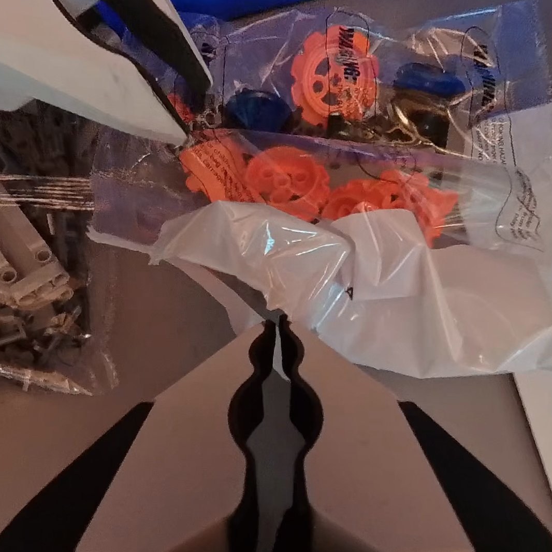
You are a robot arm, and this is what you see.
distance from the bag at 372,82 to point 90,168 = 13.2 centimetres
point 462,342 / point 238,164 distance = 10.6 centimetres
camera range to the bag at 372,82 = 19.8 centimetres
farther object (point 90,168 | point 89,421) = Point 90,168
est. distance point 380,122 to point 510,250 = 7.4 centimetres
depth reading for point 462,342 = 12.9 centimetres
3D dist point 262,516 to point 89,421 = 8.6 centimetres
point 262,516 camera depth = 15.2 centimetres
